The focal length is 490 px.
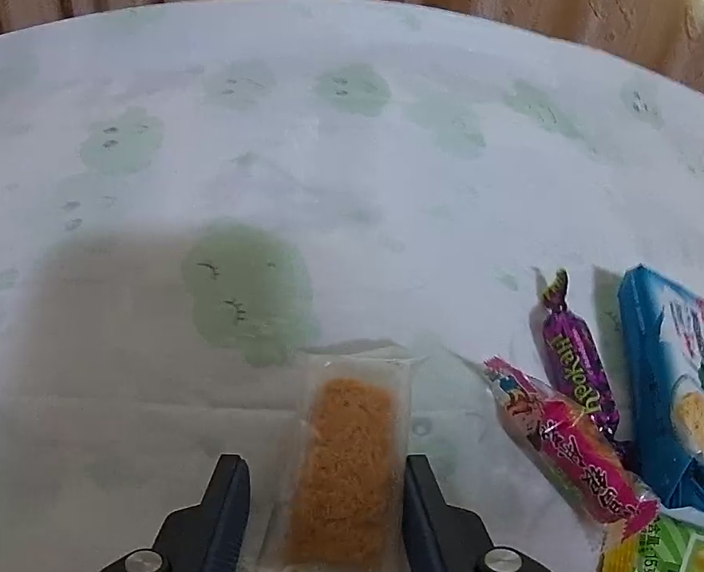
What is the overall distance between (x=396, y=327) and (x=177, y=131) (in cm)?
15.7

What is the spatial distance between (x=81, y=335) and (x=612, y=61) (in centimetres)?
40.2

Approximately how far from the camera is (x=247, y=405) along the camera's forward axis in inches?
5.44

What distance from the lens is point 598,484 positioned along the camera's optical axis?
0.11 metres

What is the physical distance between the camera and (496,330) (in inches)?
6.51

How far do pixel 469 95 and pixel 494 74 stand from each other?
0.05 metres

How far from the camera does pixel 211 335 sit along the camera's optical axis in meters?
0.15

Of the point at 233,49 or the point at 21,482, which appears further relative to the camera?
the point at 233,49

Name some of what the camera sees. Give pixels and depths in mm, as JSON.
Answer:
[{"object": "blue packet", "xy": [686, 391], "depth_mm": 128}, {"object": "table", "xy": [136, 311], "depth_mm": 157}, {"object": "pink wrapped candy", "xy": [571, 451], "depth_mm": 121}, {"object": "purple wrapped candy", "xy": [575, 359], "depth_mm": 150}]

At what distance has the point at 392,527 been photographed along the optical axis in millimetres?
115

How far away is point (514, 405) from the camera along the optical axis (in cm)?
14.0

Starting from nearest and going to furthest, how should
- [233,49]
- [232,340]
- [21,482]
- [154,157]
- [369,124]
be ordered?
[21,482]
[232,340]
[154,157]
[369,124]
[233,49]

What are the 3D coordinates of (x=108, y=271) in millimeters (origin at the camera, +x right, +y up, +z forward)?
(-91, 7, 167)

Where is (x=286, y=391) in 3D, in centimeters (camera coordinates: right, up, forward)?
(-1.9, -3.1, 14.2)

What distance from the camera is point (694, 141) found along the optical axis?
312 mm

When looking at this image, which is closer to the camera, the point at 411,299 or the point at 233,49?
the point at 411,299

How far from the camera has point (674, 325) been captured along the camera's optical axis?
5.82 inches
